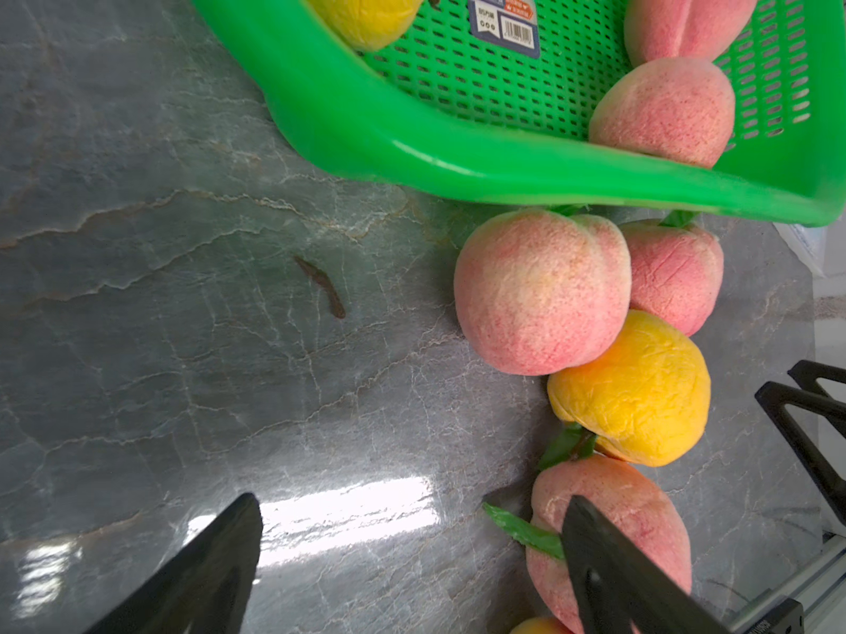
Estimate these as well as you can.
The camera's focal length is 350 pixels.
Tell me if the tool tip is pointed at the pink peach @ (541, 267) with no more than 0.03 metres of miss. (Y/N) N.
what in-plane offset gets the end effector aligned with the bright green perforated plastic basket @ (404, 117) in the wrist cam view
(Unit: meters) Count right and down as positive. +0.000, -0.089
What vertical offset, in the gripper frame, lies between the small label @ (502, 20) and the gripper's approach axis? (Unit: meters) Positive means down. -0.136
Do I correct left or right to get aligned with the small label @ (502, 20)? right
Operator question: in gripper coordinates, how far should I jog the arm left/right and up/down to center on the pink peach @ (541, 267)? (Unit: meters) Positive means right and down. +0.051, -0.042
